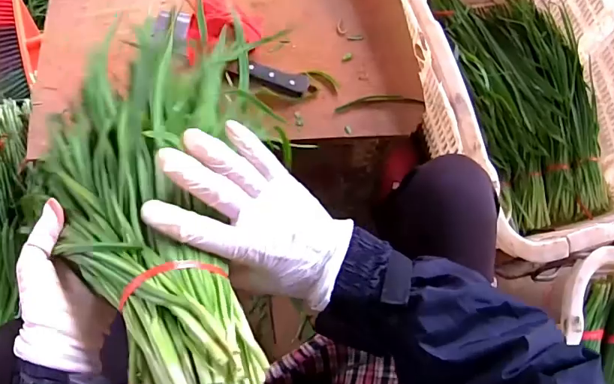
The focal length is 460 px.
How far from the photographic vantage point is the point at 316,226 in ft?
1.14

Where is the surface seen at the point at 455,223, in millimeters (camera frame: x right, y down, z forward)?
(150, 29, 440)

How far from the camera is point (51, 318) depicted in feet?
0.98

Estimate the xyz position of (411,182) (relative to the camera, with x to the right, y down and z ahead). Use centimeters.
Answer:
(11.4, -1.0, 48.8)

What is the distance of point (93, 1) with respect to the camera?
0.70 meters

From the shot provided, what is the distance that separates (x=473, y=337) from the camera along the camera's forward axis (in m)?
0.32

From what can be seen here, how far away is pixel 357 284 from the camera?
33.7cm

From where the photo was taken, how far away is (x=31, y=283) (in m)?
0.31

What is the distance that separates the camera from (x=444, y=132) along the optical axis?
0.71 m

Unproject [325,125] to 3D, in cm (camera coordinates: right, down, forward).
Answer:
(2.7, -8.7, 62.0)

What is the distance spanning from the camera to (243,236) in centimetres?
31.0

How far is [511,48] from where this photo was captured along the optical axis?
2.842ft
